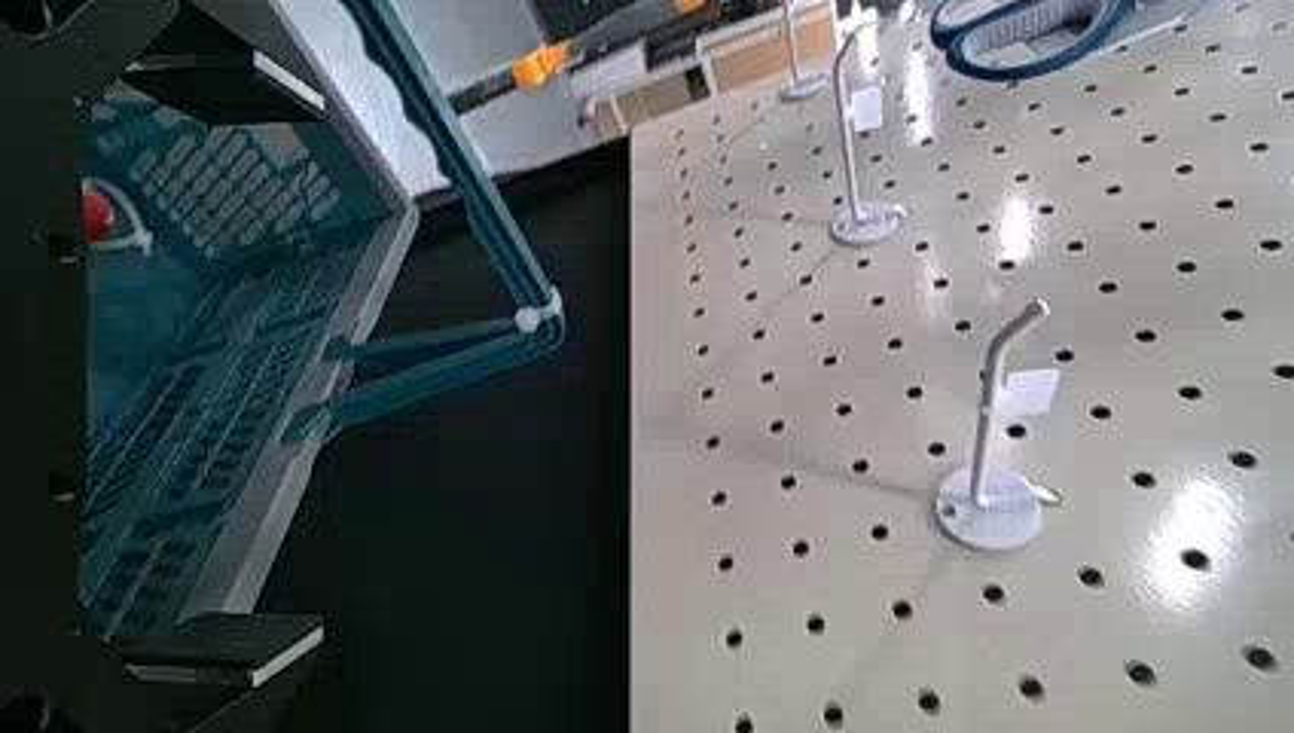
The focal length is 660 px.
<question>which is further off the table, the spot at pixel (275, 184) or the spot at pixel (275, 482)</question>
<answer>the spot at pixel (275, 184)</answer>
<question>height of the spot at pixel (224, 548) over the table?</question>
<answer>8.5 cm</answer>
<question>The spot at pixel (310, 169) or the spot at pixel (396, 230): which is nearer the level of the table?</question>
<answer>the spot at pixel (396, 230)</answer>
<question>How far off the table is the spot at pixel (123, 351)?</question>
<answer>9.3 cm</answer>
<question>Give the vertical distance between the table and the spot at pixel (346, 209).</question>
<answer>9.0 cm</answer>
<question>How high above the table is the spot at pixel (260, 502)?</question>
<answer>8.3 cm</answer>
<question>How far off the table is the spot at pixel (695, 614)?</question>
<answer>0.0 cm</answer>
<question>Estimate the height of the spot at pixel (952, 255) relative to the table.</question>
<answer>0.0 cm</answer>
